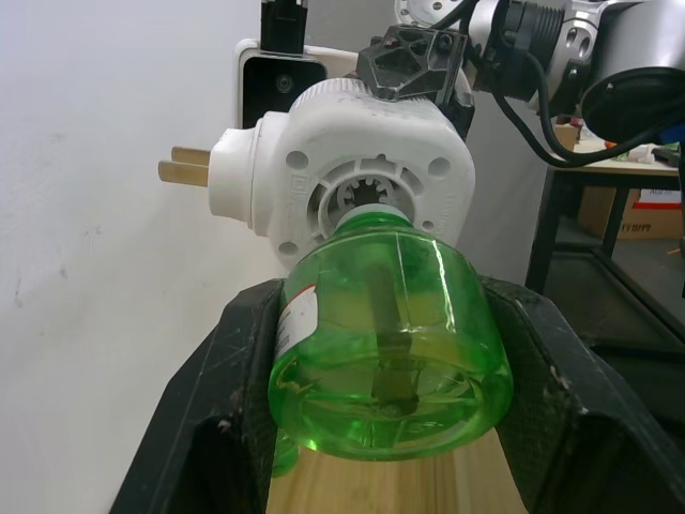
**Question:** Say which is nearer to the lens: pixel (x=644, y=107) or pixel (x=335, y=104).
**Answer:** Pixel (x=335, y=104)

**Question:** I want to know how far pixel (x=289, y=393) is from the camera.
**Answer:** 7.0 cm

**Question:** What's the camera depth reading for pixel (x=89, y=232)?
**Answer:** 29.0 cm

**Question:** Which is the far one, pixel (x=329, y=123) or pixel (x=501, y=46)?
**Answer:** Pixel (x=501, y=46)

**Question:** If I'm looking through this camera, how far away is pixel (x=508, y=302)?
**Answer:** 7.8 cm

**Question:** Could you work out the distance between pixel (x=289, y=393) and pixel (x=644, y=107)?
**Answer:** 25.3 cm

